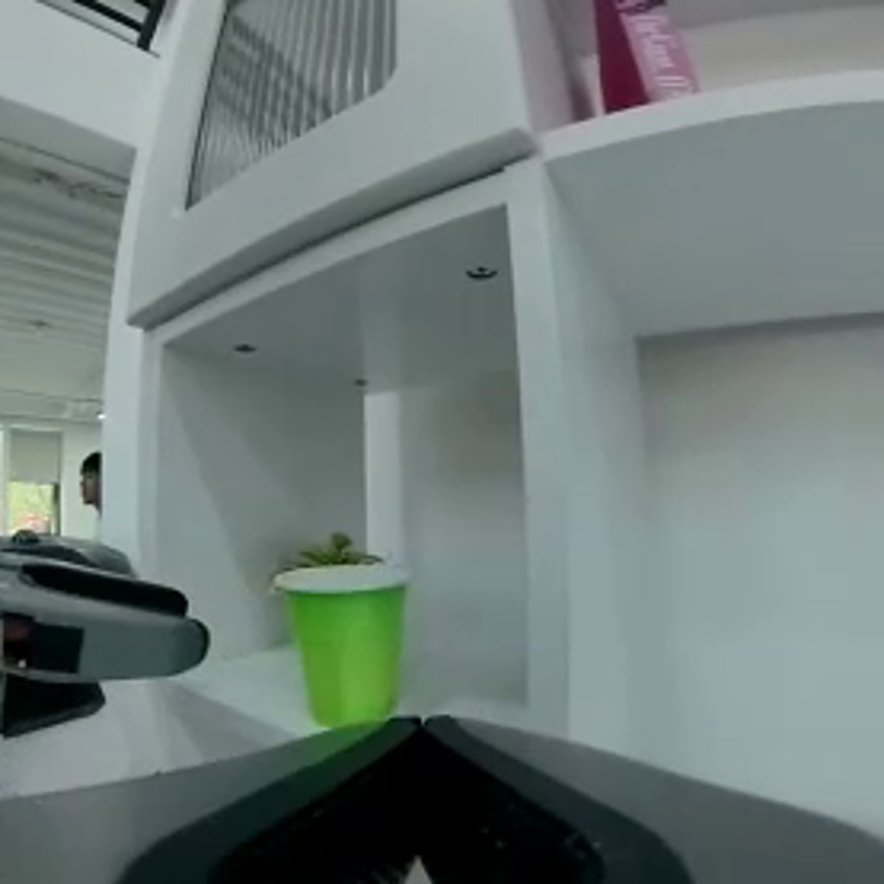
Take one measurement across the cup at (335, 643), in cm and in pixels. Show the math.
True size ≈ 5.5 cm
Opposite edges: (295, 648), (403, 636)
Apparent size = √((403 − 295)² + (648 − 636)²) = 109 px
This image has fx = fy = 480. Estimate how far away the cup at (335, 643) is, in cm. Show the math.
Distance from the camera = focal length × true size ÷ apparent size = 480 × 5.5 ÷ 109 = 24.2 cm
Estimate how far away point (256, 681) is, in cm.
29.9
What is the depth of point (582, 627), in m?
0.165
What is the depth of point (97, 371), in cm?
380.7
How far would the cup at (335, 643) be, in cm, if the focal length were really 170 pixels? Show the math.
Distance from the camera = focal length × true size ÷ apparent size = 170 × 5.5 ÷ 109 = 8.6 cm
